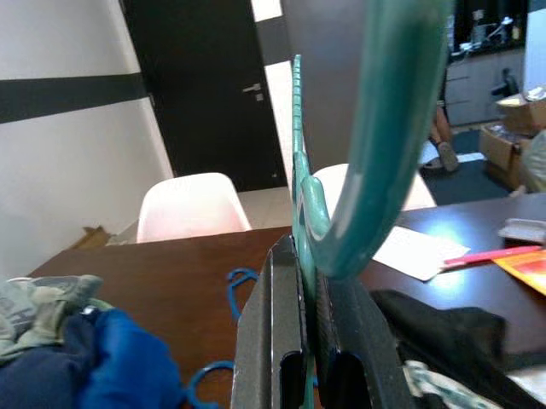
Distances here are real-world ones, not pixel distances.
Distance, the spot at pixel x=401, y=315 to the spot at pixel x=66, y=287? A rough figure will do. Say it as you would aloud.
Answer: Thirty-four centimetres.
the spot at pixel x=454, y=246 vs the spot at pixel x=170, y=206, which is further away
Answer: The spot at pixel x=170, y=206.
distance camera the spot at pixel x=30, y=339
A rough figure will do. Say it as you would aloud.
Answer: Thirty centimetres.
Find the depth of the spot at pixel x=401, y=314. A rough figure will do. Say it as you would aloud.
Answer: Thirty-three centimetres.
